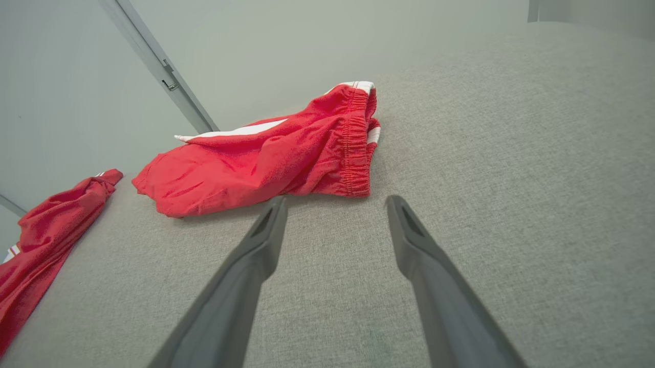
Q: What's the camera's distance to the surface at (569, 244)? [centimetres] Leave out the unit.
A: 14
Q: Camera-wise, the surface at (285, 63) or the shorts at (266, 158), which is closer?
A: shorts at (266, 158)
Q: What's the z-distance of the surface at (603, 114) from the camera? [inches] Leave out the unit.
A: 8
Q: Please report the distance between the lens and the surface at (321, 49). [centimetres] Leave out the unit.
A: 65
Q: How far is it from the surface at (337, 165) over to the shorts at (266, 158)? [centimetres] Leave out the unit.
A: 6
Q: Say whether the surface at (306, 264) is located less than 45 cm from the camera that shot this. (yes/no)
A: Yes
